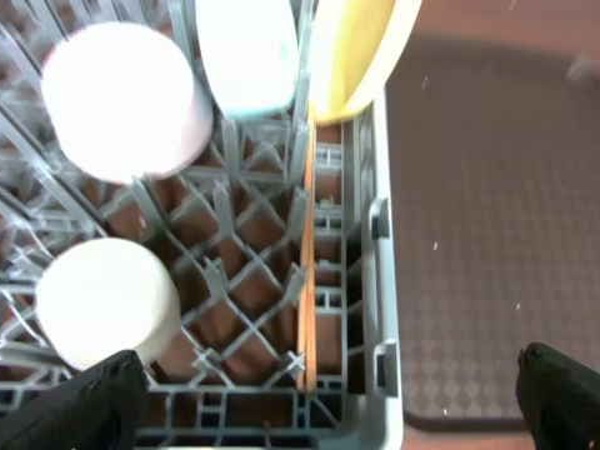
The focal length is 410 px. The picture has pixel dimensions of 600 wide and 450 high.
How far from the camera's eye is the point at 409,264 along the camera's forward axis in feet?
1.170

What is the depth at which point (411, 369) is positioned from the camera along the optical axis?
32.3 cm

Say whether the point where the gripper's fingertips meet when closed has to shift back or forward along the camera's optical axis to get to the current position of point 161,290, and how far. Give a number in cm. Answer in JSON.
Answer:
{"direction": "forward", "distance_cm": 11.3}

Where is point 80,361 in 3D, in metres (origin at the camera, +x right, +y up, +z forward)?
(-0.098, -0.062, 0.187)

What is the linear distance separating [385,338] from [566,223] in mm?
275

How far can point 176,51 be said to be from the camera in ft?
0.997

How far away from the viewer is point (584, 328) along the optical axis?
35.0 cm

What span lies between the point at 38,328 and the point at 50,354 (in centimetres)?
3.9

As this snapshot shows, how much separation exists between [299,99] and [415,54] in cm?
19.8

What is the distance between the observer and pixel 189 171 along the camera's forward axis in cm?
35.3

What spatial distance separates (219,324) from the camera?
31.9 centimetres

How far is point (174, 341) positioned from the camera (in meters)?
0.312

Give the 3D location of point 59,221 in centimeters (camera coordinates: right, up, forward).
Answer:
(-18.8, 0.2, 32.8)

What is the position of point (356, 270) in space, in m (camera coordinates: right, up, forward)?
(0.044, -0.035, 0.313)

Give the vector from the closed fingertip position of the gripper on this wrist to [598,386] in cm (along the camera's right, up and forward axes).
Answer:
(4.6, 0.6, -2.9)

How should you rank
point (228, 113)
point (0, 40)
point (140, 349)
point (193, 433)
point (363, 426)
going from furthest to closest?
point (0, 40), point (228, 113), point (193, 433), point (363, 426), point (140, 349)

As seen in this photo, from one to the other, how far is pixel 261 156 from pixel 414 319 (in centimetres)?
19.3

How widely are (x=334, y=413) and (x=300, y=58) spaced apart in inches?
11.40

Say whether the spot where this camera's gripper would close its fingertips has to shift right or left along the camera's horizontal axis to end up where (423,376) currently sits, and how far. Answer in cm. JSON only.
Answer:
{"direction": "right", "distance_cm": 9.5}

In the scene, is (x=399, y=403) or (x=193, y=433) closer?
(x=399, y=403)

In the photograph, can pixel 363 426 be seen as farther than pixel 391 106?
No

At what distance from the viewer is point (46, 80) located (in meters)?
0.283

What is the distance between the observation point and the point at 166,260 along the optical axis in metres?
0.332

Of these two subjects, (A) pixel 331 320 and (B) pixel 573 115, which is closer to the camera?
(A) pixel 331 320

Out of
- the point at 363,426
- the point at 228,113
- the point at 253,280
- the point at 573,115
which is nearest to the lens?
the point at 363,426

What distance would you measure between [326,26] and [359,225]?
182mm

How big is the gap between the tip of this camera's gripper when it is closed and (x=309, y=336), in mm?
211
